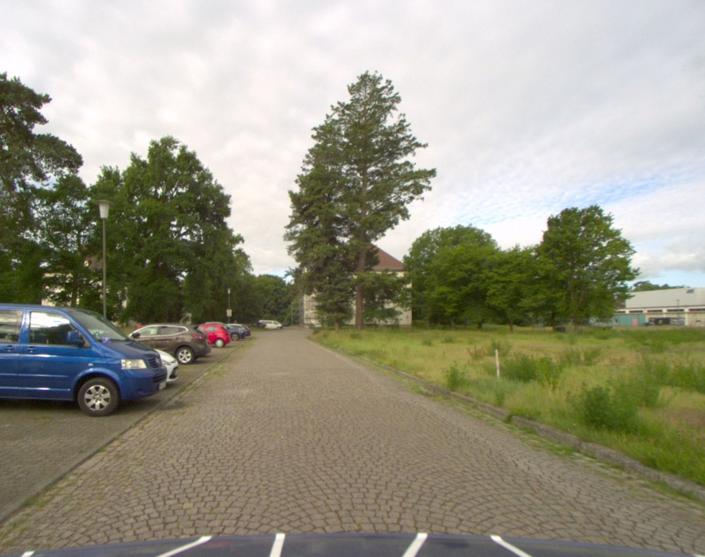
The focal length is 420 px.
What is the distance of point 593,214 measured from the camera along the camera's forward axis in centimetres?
4035

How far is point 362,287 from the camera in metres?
47.5

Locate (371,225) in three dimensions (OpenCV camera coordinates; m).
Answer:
(1.62, -5.42, 45.67)

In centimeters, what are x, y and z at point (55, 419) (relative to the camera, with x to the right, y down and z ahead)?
(-536, 251, 658)

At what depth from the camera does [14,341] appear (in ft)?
20.0

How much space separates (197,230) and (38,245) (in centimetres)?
1886

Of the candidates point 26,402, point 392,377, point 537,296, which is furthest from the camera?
point 537,296

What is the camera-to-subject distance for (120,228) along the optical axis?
136 ft

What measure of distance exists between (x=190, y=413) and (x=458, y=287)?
1986 inches

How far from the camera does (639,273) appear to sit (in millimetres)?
40928

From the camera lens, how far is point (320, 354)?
796 inches

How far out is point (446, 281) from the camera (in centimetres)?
5766

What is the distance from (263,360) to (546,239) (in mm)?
34241

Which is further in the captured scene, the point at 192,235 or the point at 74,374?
the point at 192,235

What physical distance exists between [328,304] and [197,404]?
40.4 meters

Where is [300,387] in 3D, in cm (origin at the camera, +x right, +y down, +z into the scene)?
(-134, 273, 1021)

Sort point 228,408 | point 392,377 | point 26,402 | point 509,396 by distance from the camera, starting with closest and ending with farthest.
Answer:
point 26,402
point 228,408
point 509,396
point 392,377

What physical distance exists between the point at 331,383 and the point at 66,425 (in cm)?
648

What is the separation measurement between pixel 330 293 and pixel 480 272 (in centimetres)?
1763

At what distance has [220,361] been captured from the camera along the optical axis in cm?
1713

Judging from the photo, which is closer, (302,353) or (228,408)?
(228,408)

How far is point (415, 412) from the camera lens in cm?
793

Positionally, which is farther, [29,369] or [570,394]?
[570,394]
